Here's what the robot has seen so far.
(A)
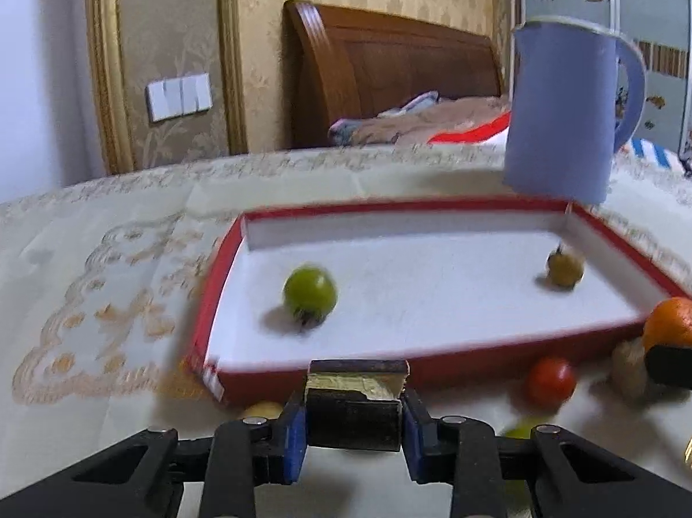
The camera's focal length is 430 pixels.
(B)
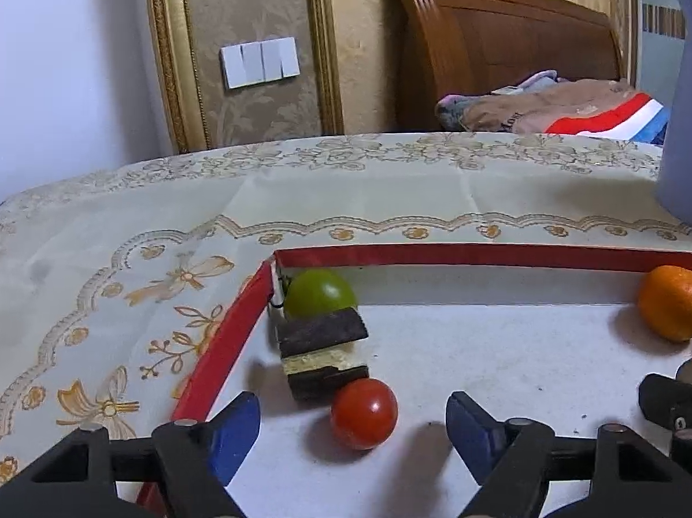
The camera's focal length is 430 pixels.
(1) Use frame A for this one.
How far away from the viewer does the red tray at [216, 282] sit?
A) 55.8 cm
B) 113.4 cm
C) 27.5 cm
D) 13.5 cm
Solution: C
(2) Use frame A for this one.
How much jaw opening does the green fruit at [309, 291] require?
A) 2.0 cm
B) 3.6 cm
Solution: B
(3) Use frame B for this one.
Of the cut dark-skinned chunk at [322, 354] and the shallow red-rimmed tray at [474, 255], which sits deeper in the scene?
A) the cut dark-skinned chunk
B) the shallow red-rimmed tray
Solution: B
